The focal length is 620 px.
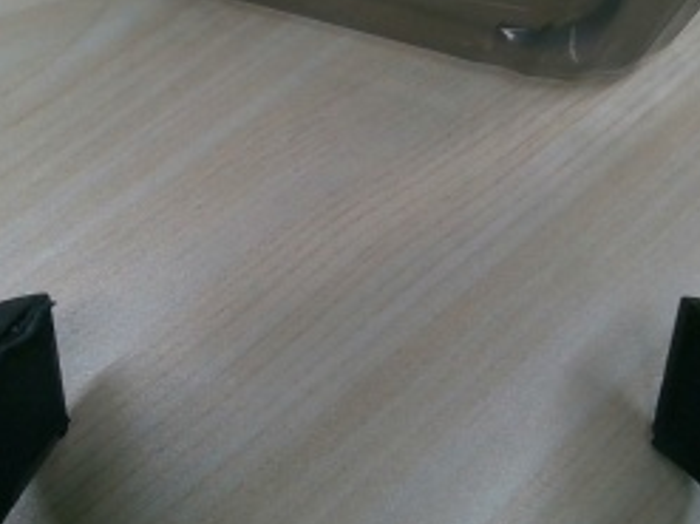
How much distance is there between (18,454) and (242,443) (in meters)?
0.04

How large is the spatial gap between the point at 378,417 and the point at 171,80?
82 mm

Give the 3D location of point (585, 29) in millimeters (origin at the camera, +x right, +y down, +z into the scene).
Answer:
(50, -50, 137)

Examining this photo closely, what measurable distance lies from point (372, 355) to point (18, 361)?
0.06 m

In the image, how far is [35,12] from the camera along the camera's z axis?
137 millimetres

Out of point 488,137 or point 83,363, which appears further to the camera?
point 488,137

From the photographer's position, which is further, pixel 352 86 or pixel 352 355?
pixel 352 86

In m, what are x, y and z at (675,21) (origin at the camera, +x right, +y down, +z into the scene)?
(0.071, -0.053, 0.142)

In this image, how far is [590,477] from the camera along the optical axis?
98 millimetres

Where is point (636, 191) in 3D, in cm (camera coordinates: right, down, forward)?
(5.5, -1.4, 12.4)

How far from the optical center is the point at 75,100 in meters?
0.13

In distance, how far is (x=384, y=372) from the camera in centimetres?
10.3

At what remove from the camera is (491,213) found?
0.392 ft

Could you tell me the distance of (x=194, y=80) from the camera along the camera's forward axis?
13.0 centimetres

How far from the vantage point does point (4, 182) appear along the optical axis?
11.5 cm

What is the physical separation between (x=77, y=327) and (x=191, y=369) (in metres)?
0.02

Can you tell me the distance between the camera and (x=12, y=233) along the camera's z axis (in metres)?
0.11

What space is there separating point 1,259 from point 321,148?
0.210 ft

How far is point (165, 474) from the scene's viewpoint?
9.3 cm

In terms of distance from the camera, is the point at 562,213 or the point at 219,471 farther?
the point at 562,213
